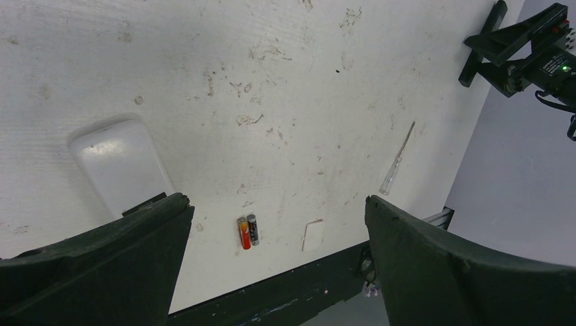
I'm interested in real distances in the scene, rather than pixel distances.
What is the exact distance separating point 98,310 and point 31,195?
191 mm

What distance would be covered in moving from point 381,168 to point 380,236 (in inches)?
15.49

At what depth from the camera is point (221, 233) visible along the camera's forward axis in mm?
335

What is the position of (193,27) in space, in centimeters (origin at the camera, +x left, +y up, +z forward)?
(7.5, 11.3, 23.7)

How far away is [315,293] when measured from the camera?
0.511 m

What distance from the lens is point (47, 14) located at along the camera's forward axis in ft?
0.598

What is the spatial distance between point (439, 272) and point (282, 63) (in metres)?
0.266

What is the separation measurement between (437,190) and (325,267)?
0.368 metres

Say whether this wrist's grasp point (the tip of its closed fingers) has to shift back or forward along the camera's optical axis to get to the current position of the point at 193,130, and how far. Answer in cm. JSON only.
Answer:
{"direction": "forward", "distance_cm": 12.0}

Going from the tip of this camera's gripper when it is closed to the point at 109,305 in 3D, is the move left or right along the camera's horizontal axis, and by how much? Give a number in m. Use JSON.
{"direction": "left", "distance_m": 0.045}

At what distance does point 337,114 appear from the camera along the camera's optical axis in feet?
1.255

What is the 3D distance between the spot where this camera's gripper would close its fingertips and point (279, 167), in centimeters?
20.4

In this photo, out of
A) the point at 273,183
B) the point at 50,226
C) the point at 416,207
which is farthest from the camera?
the point at 416,207

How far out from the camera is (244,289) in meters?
0.396

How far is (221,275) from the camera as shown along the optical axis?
0.359 meters

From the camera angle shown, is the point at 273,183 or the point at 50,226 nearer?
the point at 50,226

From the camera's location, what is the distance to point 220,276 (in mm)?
358

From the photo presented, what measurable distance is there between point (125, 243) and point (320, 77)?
11.65 inches

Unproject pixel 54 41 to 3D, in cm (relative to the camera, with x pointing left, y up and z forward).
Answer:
(15.1, 8.1, 18.8)

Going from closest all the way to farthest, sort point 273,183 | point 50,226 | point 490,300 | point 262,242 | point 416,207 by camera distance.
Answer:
1. point 490,300
2. point 50,226
3. point 273,183
4. point 262,242
5. point 416,207

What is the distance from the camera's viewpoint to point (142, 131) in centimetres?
23.5

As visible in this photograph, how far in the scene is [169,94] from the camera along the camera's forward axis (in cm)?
24.4

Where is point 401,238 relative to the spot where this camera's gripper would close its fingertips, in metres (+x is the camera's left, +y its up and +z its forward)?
(-0.044, -0.008, -0.049)

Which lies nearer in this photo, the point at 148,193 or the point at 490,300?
the point at 490,300

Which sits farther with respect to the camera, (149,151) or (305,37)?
(305,37)

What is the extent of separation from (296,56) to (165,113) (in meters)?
0.146

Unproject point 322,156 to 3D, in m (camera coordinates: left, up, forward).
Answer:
(-0.048, 0.013, 0.394)
